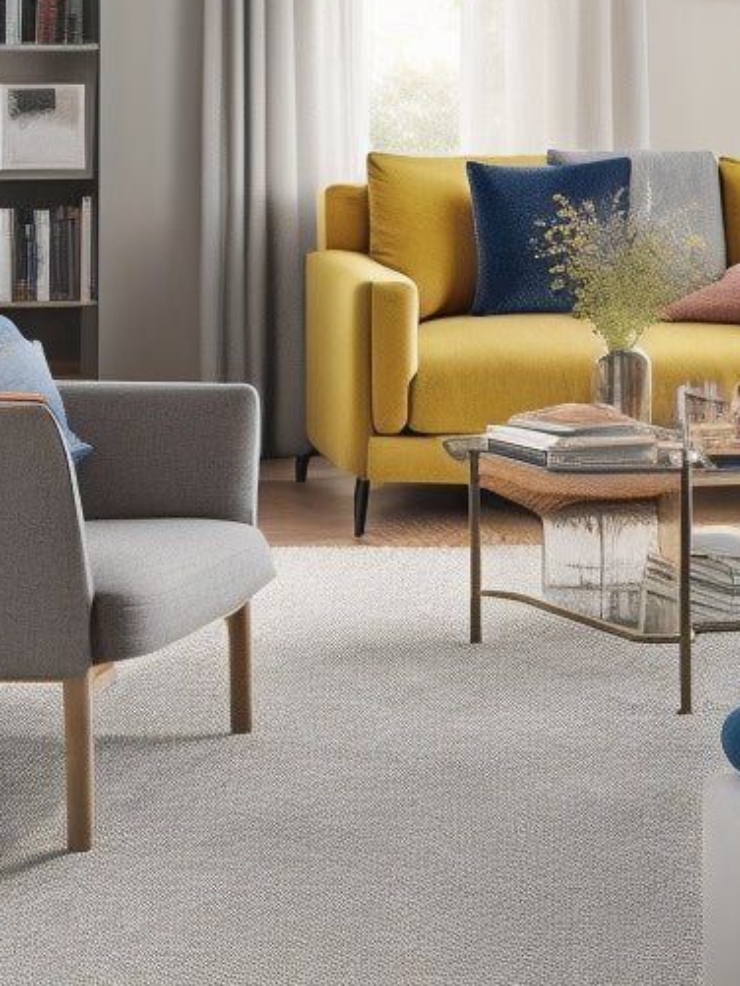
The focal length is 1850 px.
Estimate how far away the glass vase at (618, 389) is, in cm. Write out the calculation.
Edge pixels: (633, 346), (634, 420)
Real size ~ 14.8 cm
Apparent size = sqrt((634 - 633)**2 + (420 - 346)**2) = 74 px
Depth = focal length * real size / apparent size = 1850 * 14.8 / 74 = 370.0 cm
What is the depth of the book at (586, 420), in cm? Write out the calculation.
Edge pixels: (505, 422), (646, 422)
Real size ~ 25.9 cm
Apparent size = 646 - 505 = 141 px
Depth = focal length * real size / apparent size = 1850 * 25.9 / 141 = 339.8 cm
